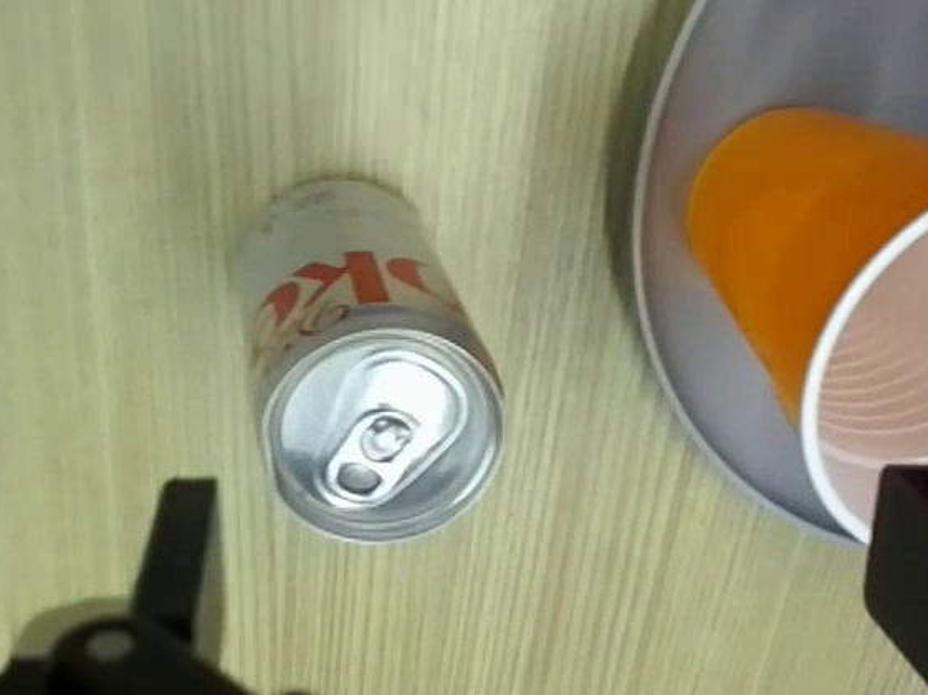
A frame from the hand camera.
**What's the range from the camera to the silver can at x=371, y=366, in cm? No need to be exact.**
26 centimetres

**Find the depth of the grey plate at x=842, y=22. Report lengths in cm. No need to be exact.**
33 centimetres

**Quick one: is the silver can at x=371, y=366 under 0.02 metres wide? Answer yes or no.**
no

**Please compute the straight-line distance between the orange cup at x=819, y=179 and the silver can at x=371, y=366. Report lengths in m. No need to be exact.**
0.12 metres

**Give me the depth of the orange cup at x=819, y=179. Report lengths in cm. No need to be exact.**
29 centimetres

